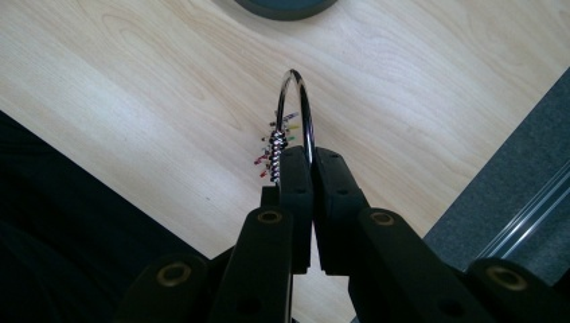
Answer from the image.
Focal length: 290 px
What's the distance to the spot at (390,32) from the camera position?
approximately 29.0 cm
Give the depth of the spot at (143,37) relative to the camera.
approximately 28.8 cm
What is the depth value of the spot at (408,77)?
approximately 29.6 cm
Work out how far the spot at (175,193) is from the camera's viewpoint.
approximately 30.8 cm
